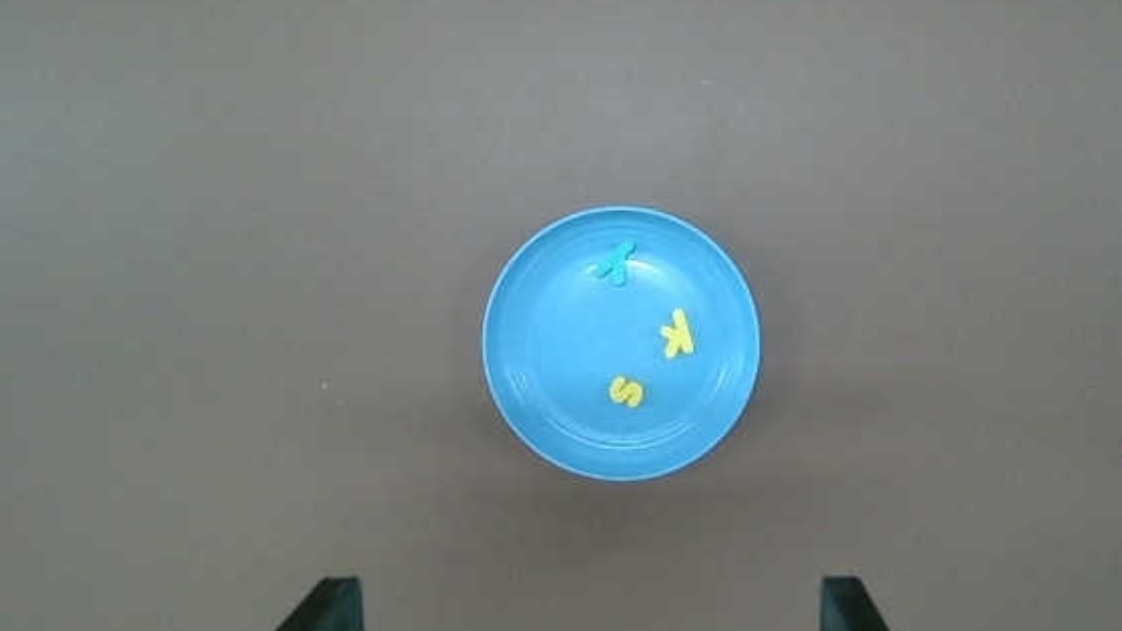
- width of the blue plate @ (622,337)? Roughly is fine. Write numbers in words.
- Twenty centimetres
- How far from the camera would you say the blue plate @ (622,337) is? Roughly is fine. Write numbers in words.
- Fifty-seven centimetres
